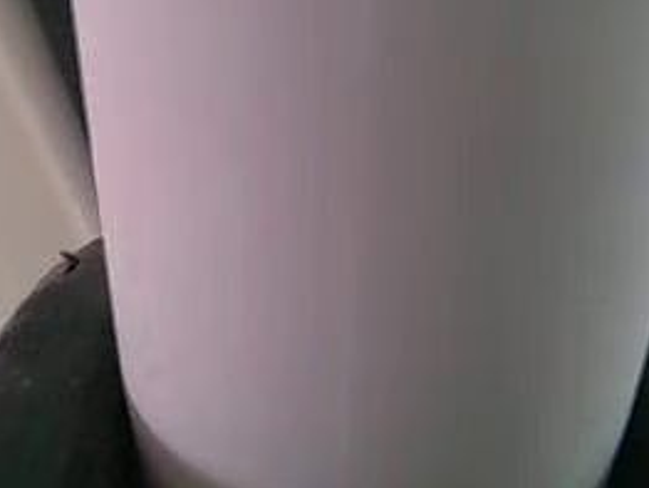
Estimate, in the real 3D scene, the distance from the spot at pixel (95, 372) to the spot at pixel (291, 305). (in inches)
0.7
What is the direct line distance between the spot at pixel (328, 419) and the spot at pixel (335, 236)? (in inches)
0.4
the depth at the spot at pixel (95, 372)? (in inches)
2.6
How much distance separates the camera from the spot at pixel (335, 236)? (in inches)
2.1
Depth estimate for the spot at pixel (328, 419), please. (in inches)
2.3
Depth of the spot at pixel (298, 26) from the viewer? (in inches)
2.0
